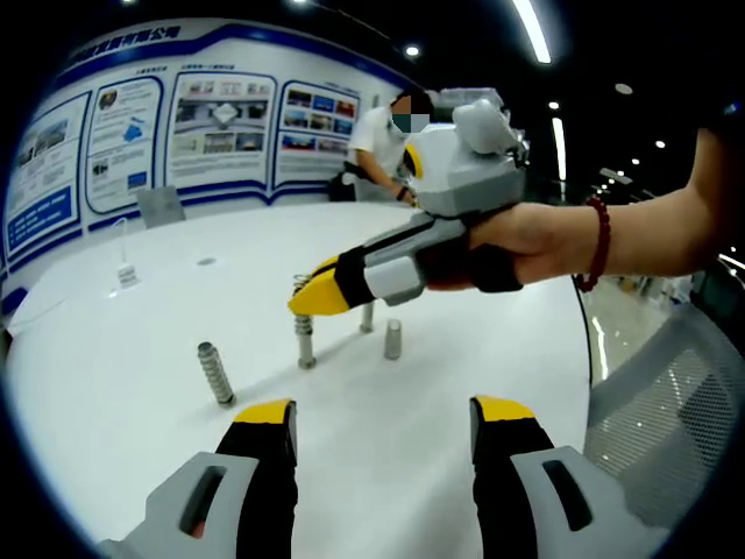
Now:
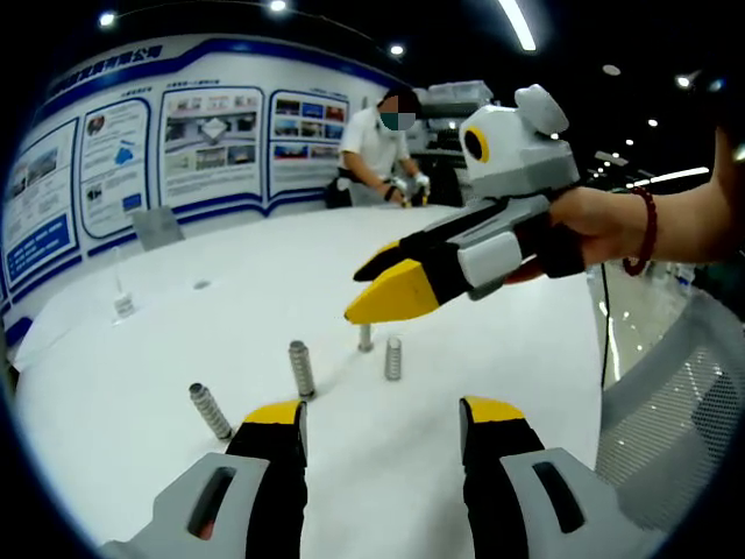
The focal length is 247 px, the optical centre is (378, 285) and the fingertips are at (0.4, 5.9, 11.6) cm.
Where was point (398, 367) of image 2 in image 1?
[398, 348]
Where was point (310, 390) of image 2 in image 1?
[311, 360]
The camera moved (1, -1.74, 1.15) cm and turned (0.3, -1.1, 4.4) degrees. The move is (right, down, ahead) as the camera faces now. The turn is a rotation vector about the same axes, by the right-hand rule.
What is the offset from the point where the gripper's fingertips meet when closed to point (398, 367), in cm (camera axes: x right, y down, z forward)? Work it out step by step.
In image 1: (398, 348)
Lens distortion: too large to triangulate
Depth by eye ~ 22.7 cm
Right of the camera ~ 2.0 cm
Down from the camera ~ 7.9 cm
From the fingertips = (right, down, depth) - fingertips = (2.0, 7.9, 22.7) - (0.4, 5.9, 11.6) = (1.6, 2.0, 11.1) cm
Would the fingertips close on that exact spot? no
